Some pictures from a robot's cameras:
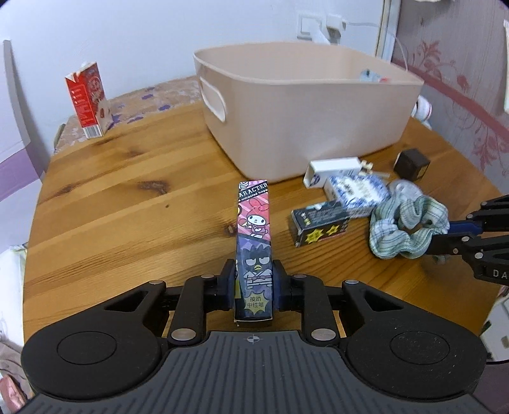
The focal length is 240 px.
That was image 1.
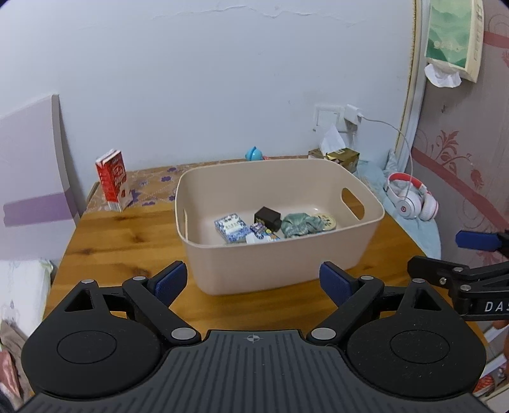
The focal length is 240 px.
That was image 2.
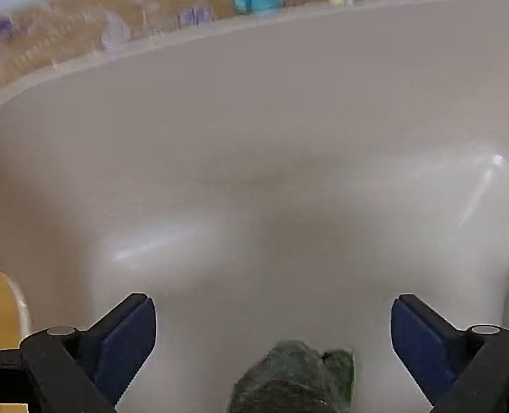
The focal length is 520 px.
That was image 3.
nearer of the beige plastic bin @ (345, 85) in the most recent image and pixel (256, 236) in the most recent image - the beige plastic bin @ (345, 85) in the most recent image
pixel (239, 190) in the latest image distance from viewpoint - 27.2 cm
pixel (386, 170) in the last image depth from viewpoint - 29.2 cm
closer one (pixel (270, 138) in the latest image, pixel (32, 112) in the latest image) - pixel (32, 112) in the latest image
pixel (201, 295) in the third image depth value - 25.9 cm
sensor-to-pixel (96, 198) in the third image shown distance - 24.3 cm
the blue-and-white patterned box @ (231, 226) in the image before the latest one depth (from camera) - 41.9 cm
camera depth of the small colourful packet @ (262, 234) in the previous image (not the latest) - 40.1 cm
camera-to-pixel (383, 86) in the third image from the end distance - 19.1 cm
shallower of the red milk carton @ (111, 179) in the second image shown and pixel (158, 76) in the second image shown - the red milk carton @ (111, 179) in the second image shown
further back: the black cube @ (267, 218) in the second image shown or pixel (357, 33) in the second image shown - pixel (357, 33) in the second image shown
